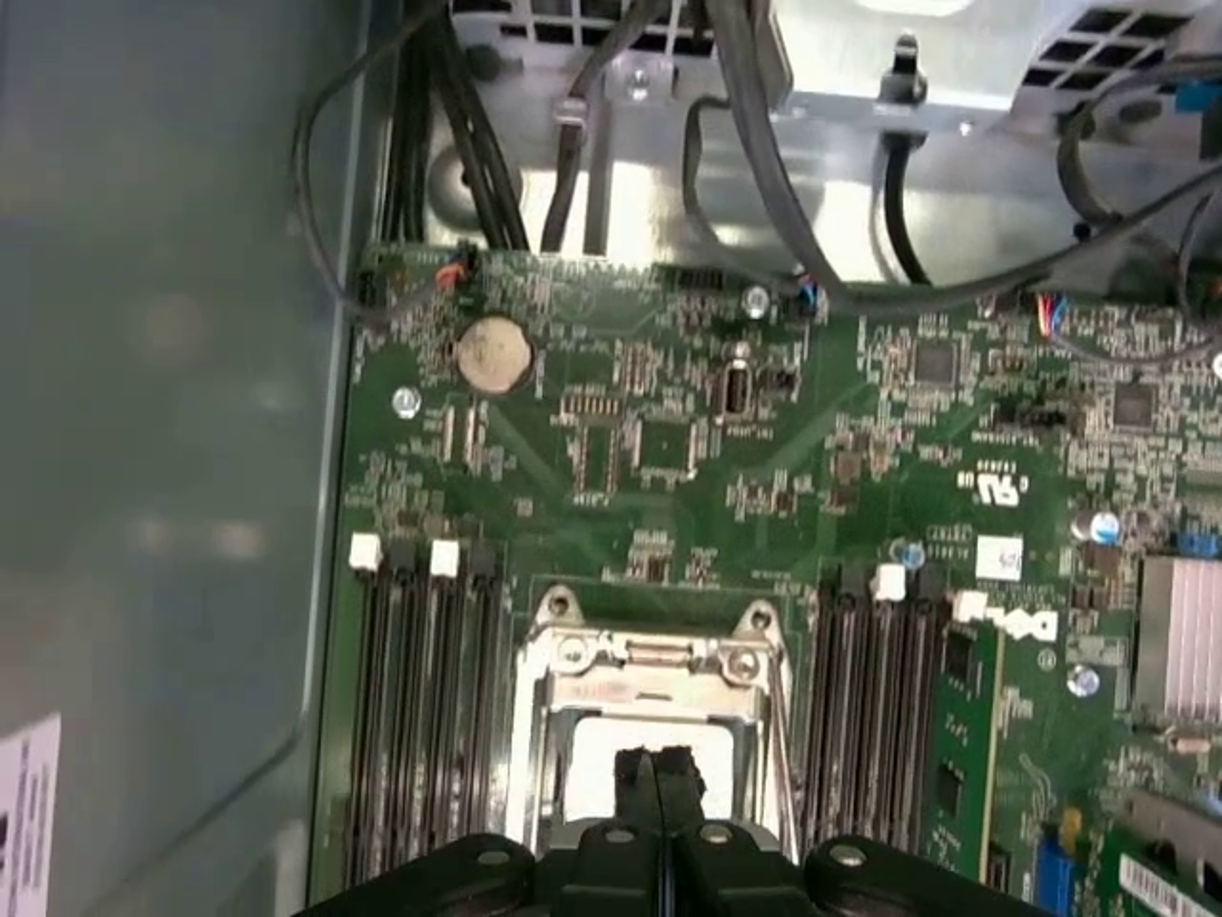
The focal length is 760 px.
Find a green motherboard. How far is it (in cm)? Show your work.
Position in the image: (669, 444)
Edges: (337, 571), (1138, 607)
Size in pixels = √((1138 − 337)² + (607 − 571)²) = 802 px
Actual size ≈ 22.4 cm
Distance = focal length × actual size ÷ size in pixels = 760 × 22.4 ÷ 802 = 21.2 cm
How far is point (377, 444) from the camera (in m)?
0.21
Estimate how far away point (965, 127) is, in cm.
13.9
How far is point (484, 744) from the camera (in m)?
0.21
